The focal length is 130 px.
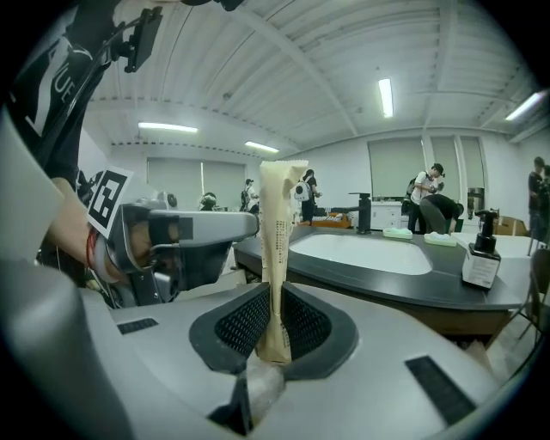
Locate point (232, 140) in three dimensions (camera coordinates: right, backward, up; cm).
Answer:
(-130.2, -346.2, 237.0)

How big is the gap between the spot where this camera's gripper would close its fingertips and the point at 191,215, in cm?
8.6

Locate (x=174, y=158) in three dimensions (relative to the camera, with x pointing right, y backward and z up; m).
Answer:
(-3.122, -3.172, 1.858)

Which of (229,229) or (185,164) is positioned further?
(185,164)

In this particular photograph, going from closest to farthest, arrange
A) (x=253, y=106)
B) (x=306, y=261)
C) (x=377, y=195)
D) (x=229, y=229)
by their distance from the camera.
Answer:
(x=229, y=229) < (x=306, y=261) < (x=253, y=106) < (x=377, y=195)

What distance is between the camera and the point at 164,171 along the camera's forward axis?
305.9 centimetres

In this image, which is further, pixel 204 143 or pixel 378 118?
pixel 204 143

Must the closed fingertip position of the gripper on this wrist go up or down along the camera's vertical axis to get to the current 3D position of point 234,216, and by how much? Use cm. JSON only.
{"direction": "up", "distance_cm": 5.6}

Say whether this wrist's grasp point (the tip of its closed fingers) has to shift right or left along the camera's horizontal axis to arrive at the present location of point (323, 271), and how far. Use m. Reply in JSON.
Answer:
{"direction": "right", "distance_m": 0.108}

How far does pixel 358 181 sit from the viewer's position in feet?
10.721

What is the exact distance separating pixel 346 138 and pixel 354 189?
1484mm

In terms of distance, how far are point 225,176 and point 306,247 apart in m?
4.734

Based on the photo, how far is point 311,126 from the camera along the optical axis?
9.574 feet

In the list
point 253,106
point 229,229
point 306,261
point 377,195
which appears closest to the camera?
point 229,229

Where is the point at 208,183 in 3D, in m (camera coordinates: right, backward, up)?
(-2.308, -4.083, 1.219)

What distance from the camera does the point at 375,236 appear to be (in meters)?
0.447

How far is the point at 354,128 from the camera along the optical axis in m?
2.564

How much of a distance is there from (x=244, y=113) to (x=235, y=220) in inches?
125.66

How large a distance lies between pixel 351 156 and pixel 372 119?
1.183 m

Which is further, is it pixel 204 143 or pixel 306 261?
pixel 204 143

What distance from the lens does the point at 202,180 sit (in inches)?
153.55

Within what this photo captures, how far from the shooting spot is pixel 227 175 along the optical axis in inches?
177.05

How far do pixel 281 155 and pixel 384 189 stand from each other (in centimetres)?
377.2

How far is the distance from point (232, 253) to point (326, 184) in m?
4.070

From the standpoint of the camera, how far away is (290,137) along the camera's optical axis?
3559mm

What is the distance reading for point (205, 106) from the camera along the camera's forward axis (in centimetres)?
181.8

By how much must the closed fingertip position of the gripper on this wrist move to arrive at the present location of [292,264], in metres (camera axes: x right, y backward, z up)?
(0.048, -0.196, -0.057)
